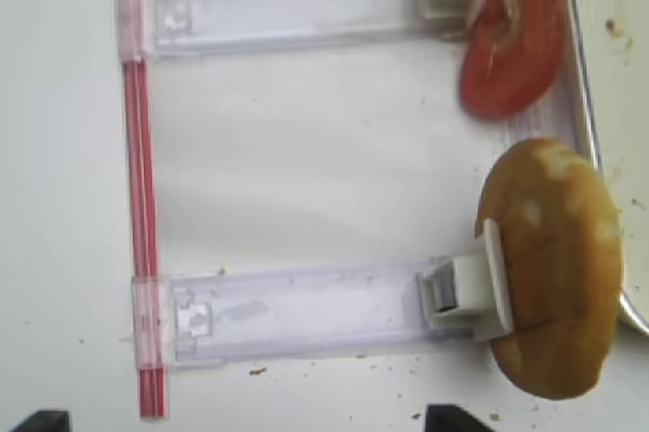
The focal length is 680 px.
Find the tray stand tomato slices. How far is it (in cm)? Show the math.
Position in the image: (512, 63)
Opposite edges: (462, 60), (562, 60)
Span in the image = 562 − 462 = 100 px
Real span ≈ 4.2 cm
Distance from the camera = focal length × real span ÷ span in the image = 680 × 4.2 ÷ 100 = 28.6 cm
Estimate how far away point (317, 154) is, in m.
0.30
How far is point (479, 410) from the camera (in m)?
0.28
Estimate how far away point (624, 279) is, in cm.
28.8
